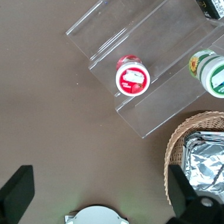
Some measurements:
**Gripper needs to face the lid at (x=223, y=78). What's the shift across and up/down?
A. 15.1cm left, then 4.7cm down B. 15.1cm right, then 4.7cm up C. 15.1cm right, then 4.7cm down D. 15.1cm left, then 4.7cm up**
B

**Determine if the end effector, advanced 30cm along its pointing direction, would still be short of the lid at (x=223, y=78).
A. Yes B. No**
B

